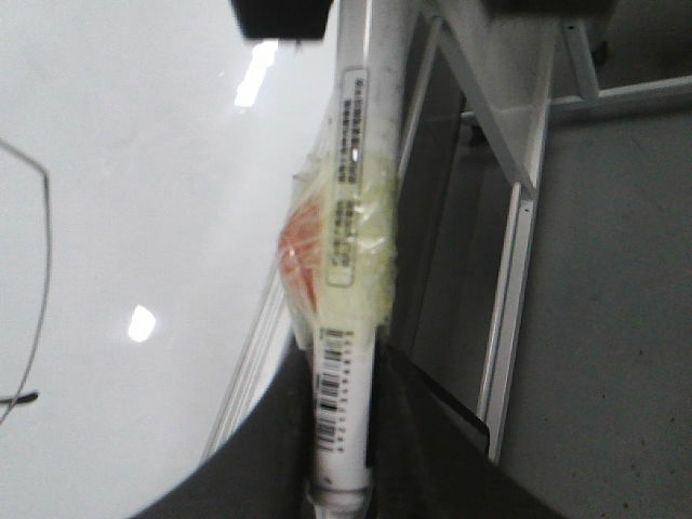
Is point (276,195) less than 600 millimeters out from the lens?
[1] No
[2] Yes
[2]
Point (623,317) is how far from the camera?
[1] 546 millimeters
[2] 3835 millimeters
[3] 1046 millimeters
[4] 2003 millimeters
[3]
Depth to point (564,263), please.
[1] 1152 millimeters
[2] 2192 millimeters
[1]
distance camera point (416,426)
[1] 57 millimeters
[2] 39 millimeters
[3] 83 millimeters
[3]
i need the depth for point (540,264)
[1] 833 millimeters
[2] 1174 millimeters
[2]
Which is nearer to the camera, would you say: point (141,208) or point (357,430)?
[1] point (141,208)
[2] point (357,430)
[2]
